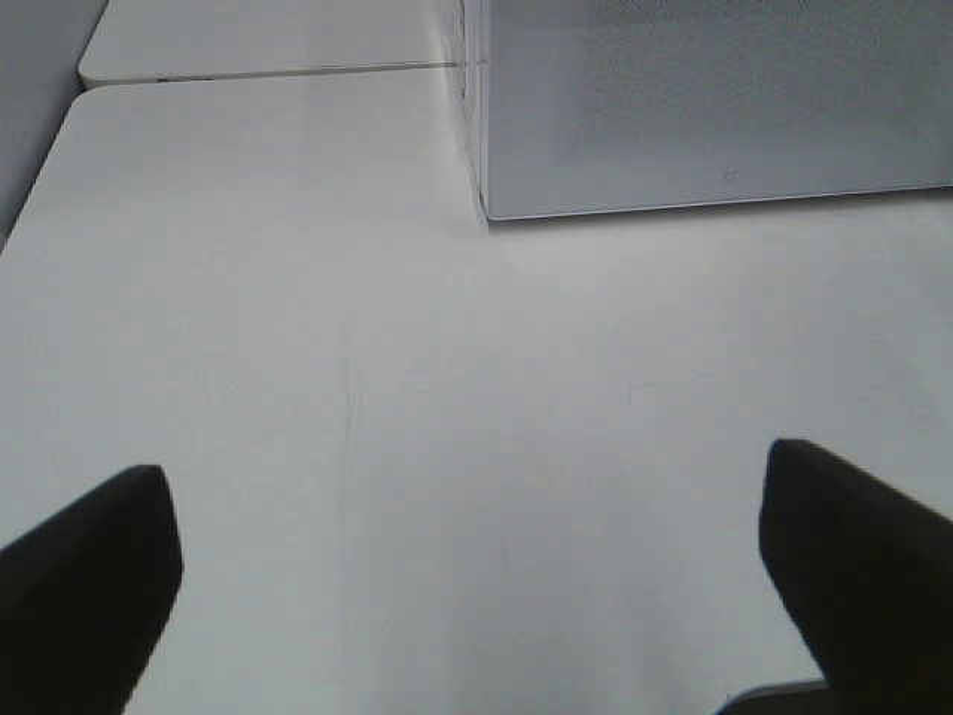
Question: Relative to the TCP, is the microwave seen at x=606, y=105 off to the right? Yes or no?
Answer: Yes

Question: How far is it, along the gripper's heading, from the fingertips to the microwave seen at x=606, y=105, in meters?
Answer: 0.388 meters

